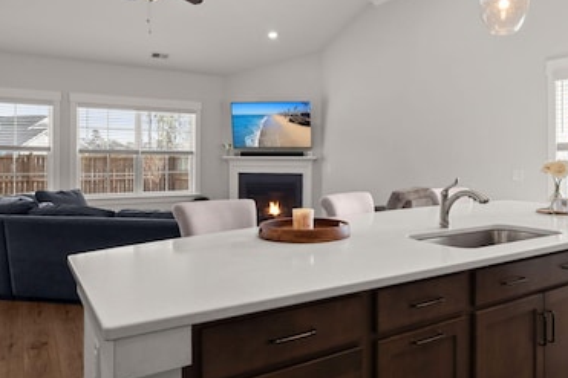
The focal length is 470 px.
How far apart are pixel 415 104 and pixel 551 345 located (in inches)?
170

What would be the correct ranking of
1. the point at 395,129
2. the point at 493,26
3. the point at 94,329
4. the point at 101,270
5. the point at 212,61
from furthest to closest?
the point at 212,61 → the point at 395,129 → the point at 493,26 → the point at 101,270 → the point at 94,329

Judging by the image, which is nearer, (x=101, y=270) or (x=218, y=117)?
(x=101, y=270)

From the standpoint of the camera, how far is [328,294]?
1.23 meters

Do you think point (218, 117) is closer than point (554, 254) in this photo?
No

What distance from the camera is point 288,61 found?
782cm

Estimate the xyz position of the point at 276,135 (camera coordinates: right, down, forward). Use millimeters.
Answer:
(-77, -856, 7600)

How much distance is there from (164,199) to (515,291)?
709 cm

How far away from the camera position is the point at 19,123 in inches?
287

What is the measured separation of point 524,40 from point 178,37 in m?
4.59

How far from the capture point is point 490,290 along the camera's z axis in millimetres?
1542

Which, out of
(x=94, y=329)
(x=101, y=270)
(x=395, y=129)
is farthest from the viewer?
(x=395, y=129)

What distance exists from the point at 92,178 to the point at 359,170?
13.2 feet

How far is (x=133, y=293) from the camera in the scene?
1.23 meters

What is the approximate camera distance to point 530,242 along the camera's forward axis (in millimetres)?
1733

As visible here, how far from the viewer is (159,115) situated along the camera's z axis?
8.17 meters

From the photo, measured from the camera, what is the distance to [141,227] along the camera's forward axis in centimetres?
398

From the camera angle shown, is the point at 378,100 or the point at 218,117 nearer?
the point at 378,100

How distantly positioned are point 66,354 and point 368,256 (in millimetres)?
2397

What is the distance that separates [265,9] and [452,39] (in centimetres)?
247

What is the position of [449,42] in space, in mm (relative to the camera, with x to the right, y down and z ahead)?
(1889, -1678, 5088)

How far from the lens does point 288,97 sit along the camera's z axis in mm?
7870

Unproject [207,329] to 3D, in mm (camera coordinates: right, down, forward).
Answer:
(-161, 313, 1111)
